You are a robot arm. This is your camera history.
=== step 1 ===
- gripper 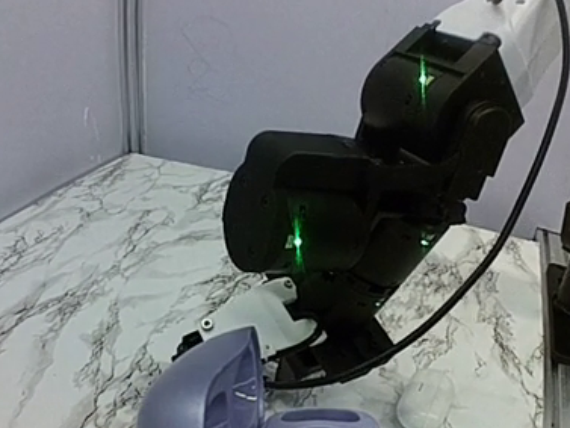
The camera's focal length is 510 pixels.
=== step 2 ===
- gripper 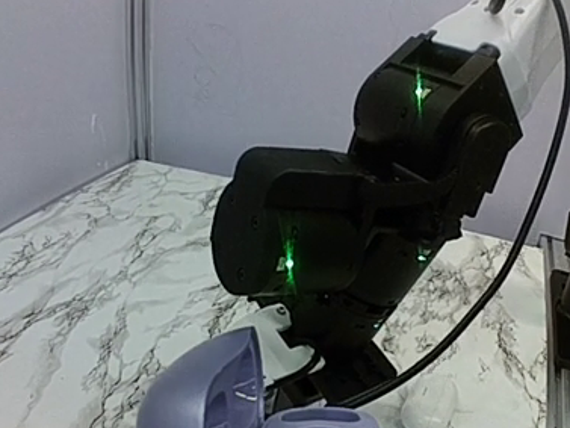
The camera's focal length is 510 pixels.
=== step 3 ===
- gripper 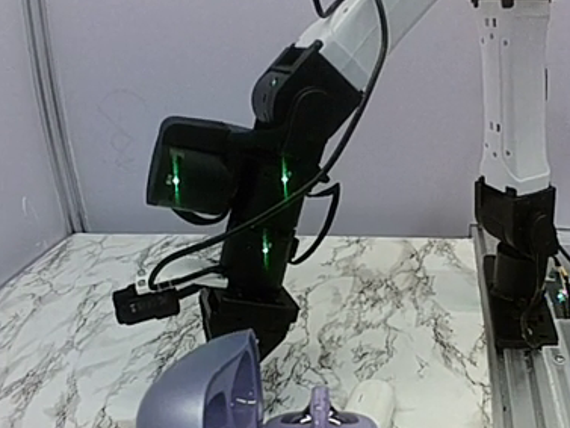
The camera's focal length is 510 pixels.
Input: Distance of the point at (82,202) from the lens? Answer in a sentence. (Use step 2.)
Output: The estimated depth of the point at (82,202) from the camera is 73.9 cm.
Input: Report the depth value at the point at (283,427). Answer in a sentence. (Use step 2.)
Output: From the look of it, the point at (283,427) is 10.3 cm from the camera.
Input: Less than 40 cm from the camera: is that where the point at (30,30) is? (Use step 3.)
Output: Nope.
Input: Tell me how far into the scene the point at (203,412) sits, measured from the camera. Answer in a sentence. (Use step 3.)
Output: The camera's distance to the point at (203,412) comes out to 7.2 cm.
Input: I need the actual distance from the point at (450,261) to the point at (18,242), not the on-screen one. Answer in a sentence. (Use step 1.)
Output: The distance separating the point at (450,261) and the point at (18,242) is roughly 55.2 cm.
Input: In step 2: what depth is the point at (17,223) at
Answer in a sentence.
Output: The point at (17,223) is at a depth of 67.8 cm.
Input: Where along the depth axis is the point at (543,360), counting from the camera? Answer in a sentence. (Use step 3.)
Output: The range from the camera to the point at (543,360) is 44.4 cm.
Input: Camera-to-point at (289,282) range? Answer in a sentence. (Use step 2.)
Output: Relative to the camera, the point at (289,282) sits at a depth of 23.8 cm.
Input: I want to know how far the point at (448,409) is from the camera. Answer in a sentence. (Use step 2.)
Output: The distance between the lens and the point at (448,409) is 37.4 cm.
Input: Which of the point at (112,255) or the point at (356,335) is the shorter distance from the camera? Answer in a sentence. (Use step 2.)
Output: Of the point at (112,255) and the point at (356,335), the camera is closer to the point at (356,335).
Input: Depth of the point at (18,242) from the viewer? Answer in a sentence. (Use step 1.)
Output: The distance from the camera to the point at (18,242) is 60.5 cm.
